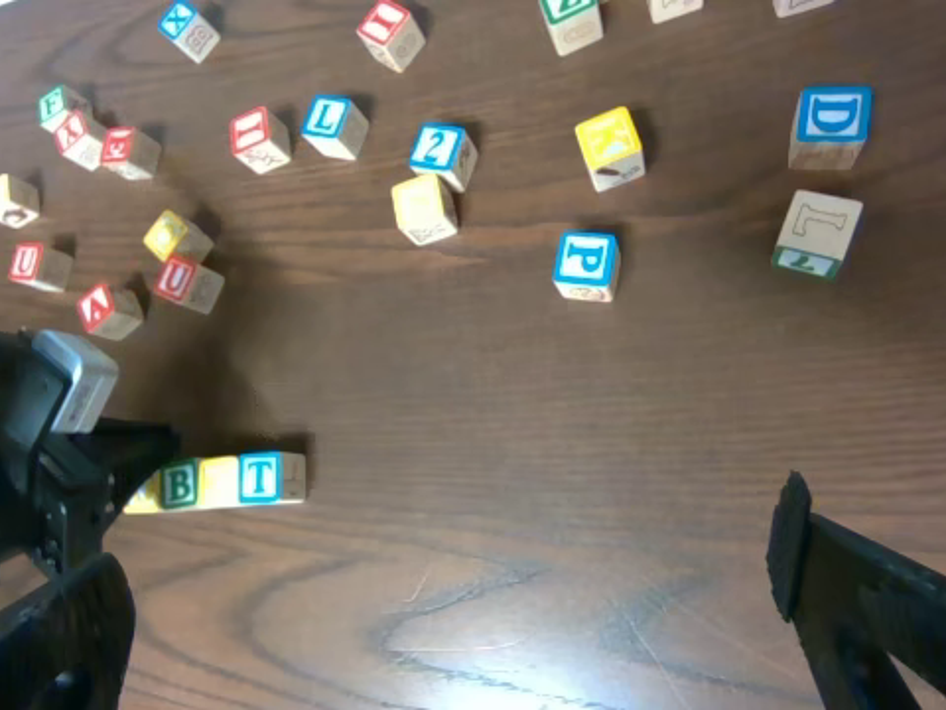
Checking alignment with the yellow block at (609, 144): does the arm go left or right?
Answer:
I'm going with right.
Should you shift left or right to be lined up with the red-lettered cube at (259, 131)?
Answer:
Easy: left.
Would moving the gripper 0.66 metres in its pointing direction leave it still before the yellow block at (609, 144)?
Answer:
No.
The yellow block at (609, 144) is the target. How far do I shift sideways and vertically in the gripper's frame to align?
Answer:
It's 0.094 metres right and 0.029 metres up.
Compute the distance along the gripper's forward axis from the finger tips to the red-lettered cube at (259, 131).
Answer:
Around 0.396 metres forward.
